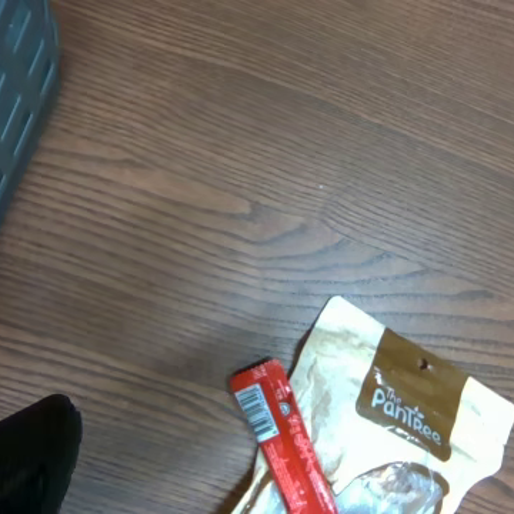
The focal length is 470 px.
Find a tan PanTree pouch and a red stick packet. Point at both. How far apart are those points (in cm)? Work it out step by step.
Tan PanTree pouch: pixel (409, 423), depth ≈ 28.8 cm
Red stick packet: pixel (260, 386), depth ≈ 28.2 cm
Offset across the image ≈ 9.5 cm
Depth offset = 28.8 - 28.2 = 0.6 cm
Straight-line distance = sqrt(offset across the image^2 + depth offset^2) = sqrt(9.5^2 + 0.6^2) = 9.5 cm
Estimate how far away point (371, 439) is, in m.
0.28
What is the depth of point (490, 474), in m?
0.30
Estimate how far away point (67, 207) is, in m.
0.29
